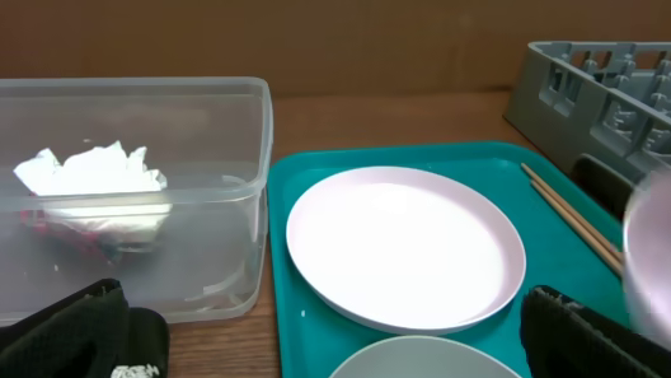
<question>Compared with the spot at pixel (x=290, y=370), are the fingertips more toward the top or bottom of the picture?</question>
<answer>top</answer>
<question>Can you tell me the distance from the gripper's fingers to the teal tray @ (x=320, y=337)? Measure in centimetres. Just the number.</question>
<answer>19.5</answer>
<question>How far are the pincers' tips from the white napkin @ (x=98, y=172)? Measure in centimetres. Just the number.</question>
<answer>29.4</answer>
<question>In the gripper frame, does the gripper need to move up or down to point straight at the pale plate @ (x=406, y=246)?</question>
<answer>down</answer>
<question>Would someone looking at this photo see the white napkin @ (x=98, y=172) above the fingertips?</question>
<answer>yes</answer>
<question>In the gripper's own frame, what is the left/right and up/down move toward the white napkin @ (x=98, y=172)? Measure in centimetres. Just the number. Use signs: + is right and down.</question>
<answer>(-18.2, 8.3)</answer>
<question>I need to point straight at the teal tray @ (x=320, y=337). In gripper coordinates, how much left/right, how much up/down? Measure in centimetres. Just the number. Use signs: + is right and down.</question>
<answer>(-0.4, 15.4)</answer>
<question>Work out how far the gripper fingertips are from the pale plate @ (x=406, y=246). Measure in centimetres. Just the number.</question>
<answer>25.8</answer>
